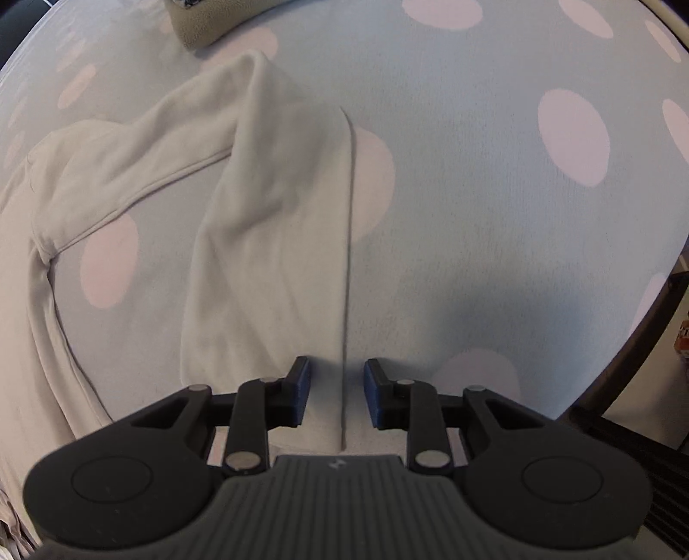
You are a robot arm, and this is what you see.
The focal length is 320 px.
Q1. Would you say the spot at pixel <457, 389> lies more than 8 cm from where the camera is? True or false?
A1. true

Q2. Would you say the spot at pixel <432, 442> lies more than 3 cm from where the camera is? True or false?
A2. true

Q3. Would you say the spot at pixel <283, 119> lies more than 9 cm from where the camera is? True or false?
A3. true

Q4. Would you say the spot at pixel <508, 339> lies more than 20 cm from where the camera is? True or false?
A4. false

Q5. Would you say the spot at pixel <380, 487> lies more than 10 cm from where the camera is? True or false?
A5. false

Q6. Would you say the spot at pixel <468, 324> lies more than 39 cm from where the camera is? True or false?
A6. false

